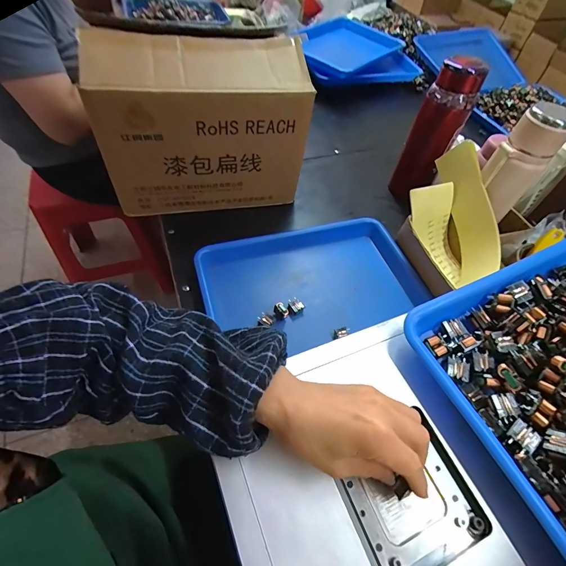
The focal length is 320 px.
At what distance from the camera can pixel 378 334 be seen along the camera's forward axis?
31.7 cm

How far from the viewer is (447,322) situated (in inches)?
12.37

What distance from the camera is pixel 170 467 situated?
17.63 inches

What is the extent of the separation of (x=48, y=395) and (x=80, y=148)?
65.1 cm

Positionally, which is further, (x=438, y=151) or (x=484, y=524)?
(x=438, y=151)

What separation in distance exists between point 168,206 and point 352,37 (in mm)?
1048

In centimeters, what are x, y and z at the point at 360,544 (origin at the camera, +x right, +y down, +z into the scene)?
(5.4, 18.3, 22.3)

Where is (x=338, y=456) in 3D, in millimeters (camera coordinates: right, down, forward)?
(37, 115, 211)

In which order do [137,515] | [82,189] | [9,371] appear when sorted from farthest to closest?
1. [82,189]
2. [137,515]
3. [9,371]

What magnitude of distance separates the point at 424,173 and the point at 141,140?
50.5cm

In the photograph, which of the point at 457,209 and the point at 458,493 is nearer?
the point at 458,493

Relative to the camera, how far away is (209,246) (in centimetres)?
50.1

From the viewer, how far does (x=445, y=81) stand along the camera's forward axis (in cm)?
51.3

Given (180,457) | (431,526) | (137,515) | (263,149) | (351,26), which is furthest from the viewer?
(351,26)

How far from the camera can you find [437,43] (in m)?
1.051

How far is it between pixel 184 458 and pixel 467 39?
1.470m

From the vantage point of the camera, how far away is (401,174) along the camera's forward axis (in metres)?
0.643

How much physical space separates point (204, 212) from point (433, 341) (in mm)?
446

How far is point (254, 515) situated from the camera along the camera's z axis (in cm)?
22.1

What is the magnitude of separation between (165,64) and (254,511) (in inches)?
21.73

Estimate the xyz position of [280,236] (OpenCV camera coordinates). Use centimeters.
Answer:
(-0.4, -7.7, 53.2)

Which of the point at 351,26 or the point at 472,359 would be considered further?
the point at 351,26

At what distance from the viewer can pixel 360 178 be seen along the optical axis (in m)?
0.704
